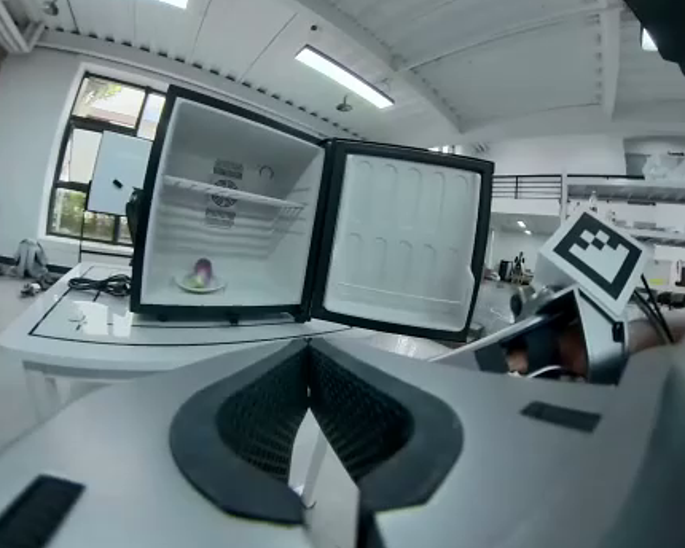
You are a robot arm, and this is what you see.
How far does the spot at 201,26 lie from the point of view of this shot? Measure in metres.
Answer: 1.307 metres
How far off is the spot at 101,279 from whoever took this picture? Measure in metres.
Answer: 0.473 metres
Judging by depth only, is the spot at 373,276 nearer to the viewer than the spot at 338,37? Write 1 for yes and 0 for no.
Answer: 1
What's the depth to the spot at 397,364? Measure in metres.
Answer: 0.096 metres
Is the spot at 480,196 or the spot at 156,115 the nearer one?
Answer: the spot at 480,196
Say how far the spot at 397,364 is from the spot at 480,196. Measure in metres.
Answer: 0.593 metres
